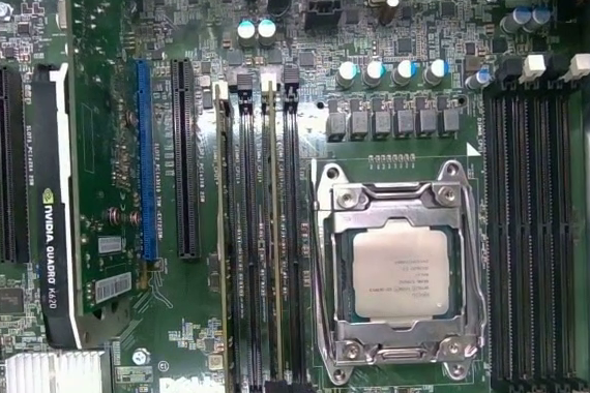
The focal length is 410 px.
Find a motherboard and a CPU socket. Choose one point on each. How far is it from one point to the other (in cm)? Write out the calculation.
Motherboard: pixel (207, 195), depth: about 19.1 cm
CPU socket: pixel (399, 295), depth: about 18.5 cm
Gap across the image: about 9.8 cm
Depth gap = 19.1 - 18.5 = 0.6 cm
Straight-line distance = sqrt(gap across the image^2 + depth gap^2) = sqrt(9.8^2 + 0.6^2) = 9.8 cm
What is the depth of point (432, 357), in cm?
18.7
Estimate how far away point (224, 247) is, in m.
0.18
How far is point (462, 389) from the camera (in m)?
0.19
